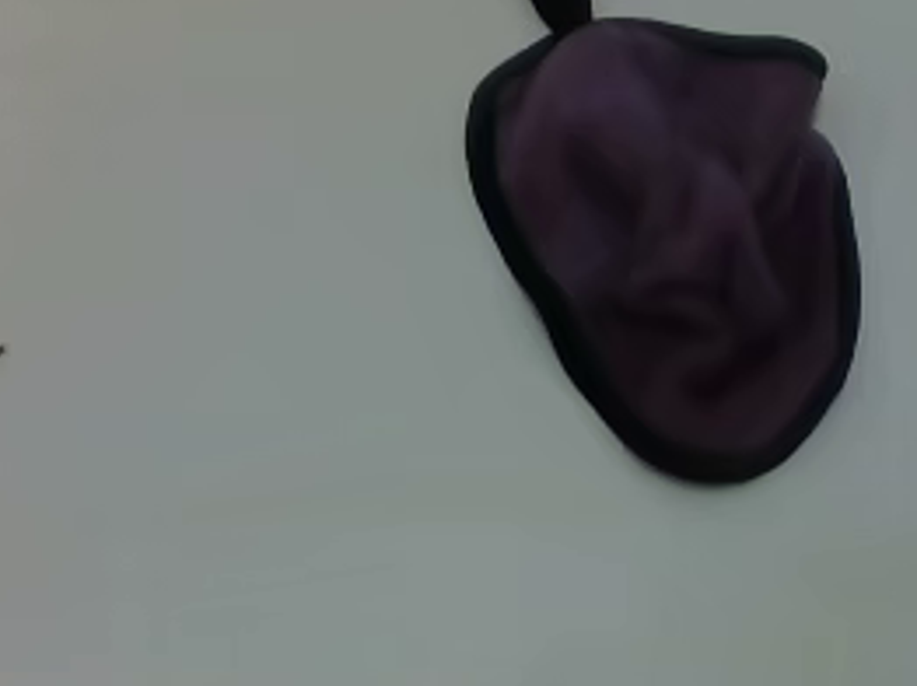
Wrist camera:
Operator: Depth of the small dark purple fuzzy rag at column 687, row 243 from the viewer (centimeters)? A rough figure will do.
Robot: 58 centimeters
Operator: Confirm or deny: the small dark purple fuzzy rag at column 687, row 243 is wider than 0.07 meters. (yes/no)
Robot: Yes
